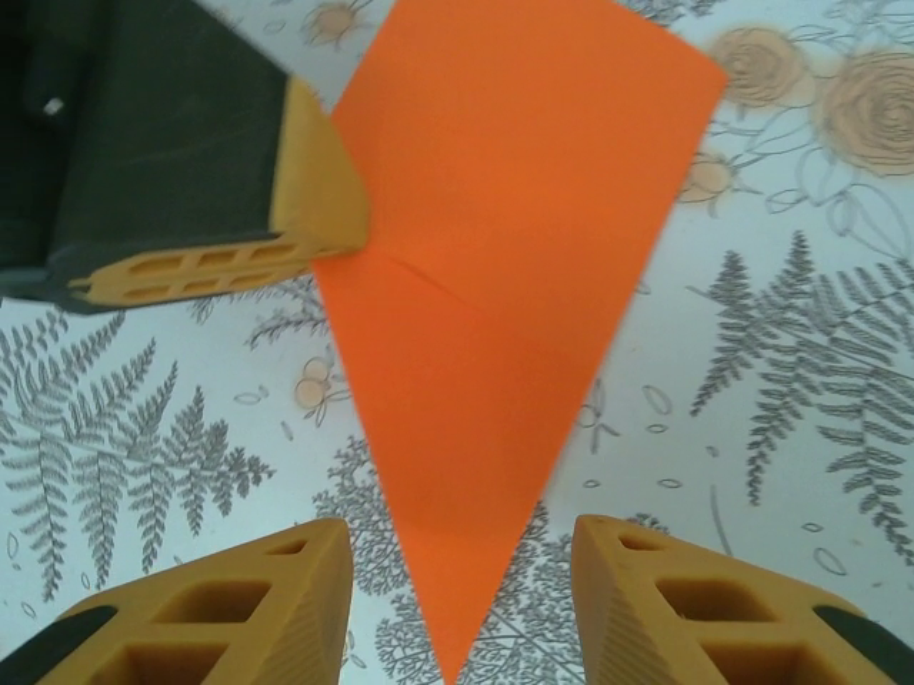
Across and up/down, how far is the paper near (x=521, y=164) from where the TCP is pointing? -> 0.7 inches right, then 1.8 inches up
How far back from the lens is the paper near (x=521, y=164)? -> 6.4 inches
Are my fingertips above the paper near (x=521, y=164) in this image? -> no
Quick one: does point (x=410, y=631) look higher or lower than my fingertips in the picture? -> lower
